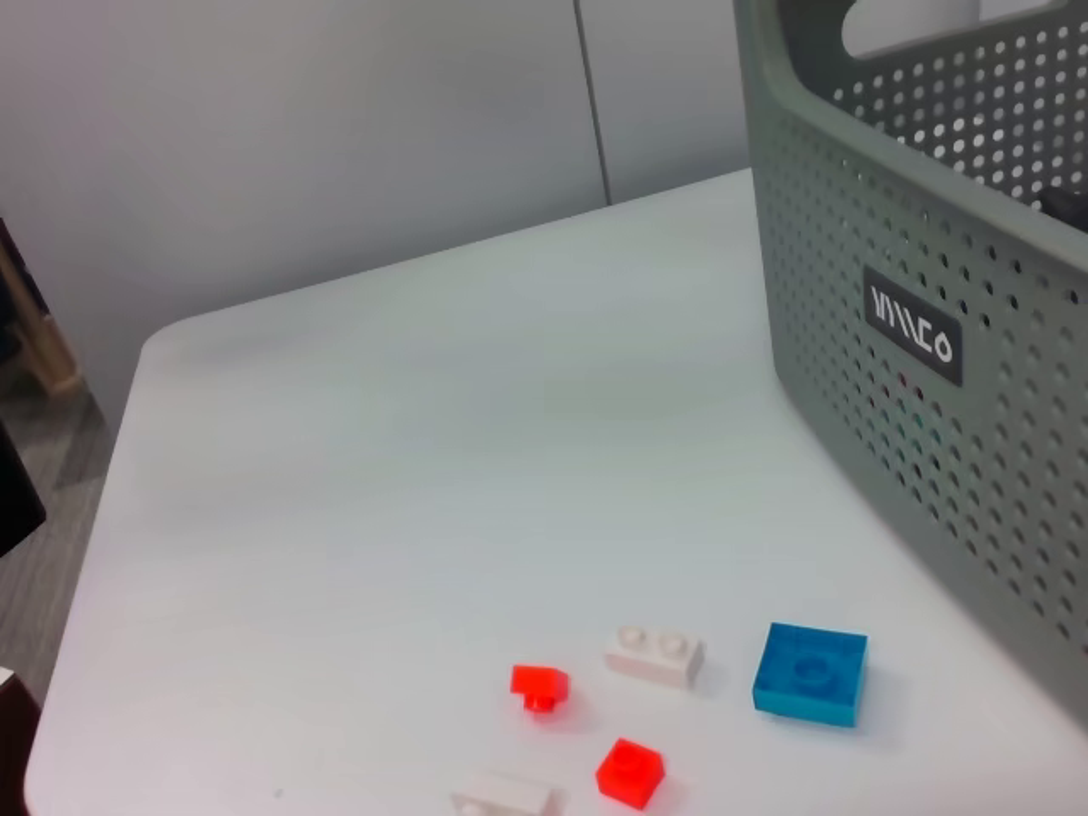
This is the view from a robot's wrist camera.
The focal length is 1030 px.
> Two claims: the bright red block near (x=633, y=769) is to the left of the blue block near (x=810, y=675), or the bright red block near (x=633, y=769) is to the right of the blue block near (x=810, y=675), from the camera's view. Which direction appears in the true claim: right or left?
Left
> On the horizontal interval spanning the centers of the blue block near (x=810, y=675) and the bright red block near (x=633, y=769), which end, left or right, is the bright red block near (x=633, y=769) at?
Left
